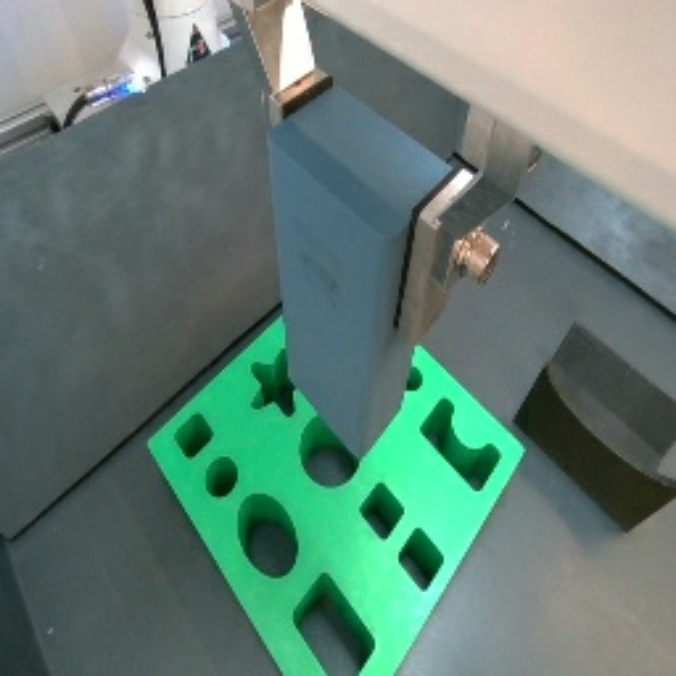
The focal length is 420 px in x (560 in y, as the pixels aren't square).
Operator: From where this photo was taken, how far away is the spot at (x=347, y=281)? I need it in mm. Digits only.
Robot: 132
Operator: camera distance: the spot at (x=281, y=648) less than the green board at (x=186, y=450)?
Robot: yes
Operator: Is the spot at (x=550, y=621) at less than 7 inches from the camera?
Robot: no
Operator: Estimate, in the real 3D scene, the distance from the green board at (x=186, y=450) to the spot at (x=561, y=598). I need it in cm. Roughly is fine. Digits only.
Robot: 34
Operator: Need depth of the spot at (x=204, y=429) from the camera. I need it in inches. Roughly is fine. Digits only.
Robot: 15
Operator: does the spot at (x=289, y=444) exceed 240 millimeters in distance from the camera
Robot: yes
